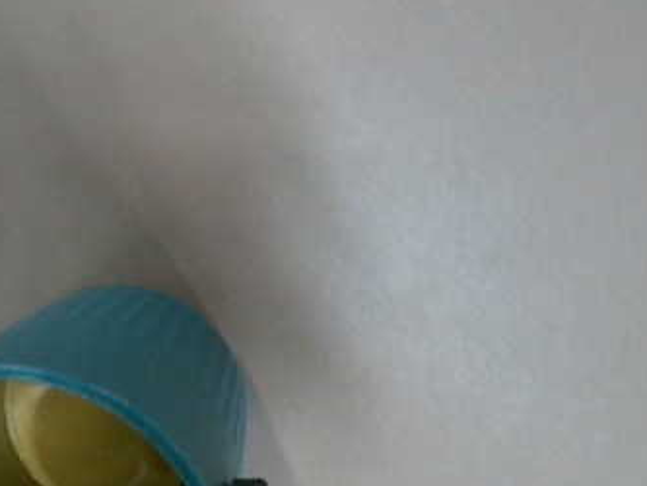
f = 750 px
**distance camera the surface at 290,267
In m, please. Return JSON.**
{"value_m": 0.233}

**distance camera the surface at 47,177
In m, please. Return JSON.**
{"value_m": 0.225}

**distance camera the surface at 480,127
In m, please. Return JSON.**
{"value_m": 0.232}

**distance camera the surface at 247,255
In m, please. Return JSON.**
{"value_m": 0.231}

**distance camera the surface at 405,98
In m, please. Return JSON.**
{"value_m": 0.229}

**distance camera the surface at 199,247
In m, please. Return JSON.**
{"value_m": 0.230}

